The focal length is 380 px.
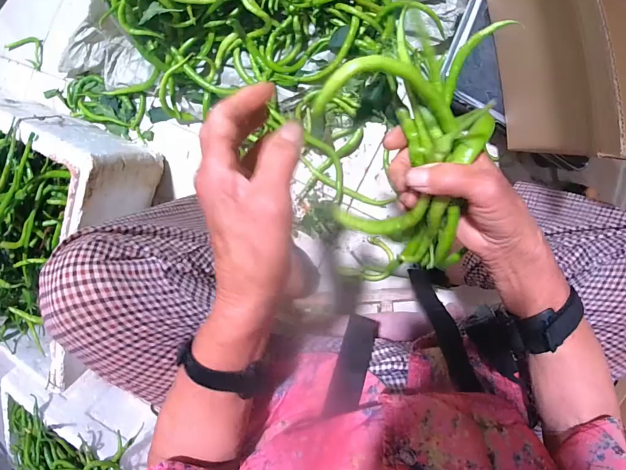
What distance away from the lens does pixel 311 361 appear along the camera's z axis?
38.4cm

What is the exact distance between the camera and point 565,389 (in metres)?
0.25

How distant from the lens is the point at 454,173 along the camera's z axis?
9.33 inches

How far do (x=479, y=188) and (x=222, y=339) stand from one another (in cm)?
20.1

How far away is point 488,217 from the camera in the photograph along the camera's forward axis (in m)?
0.24

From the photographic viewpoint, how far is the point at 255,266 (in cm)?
22.0

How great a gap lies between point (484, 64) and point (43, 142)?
664 millimetres

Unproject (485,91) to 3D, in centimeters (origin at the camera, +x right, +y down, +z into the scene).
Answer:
(26.5, -22.3, 50.3)

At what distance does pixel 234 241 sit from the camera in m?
0.22

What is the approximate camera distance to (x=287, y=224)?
0.721ft

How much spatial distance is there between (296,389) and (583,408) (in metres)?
0.29

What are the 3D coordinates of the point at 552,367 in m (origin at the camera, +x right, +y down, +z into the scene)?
(0.204, 0.111, 0.257)

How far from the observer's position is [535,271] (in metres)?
0.26

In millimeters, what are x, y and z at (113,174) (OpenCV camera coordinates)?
(-290, -90, 485)

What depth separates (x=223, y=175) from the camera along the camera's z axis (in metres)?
0.22

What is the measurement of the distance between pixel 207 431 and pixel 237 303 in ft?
0.41

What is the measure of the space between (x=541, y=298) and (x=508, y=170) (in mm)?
433
